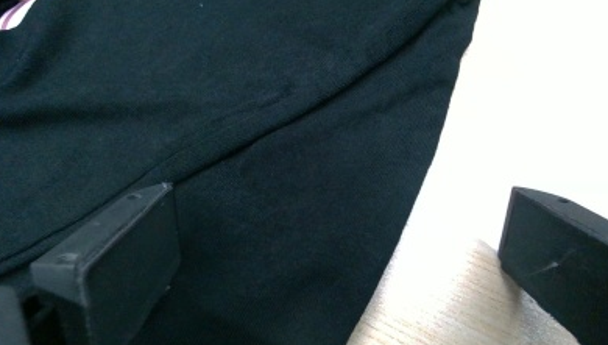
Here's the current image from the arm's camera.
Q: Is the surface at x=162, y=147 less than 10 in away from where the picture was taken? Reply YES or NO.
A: YES
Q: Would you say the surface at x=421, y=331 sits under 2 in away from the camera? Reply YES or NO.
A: NO
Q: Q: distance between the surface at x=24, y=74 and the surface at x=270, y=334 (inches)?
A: 5.0 in
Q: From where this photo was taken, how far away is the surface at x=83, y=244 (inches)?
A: 2.3 in
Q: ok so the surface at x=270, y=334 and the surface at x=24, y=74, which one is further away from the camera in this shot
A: the surface at x=24, y=74
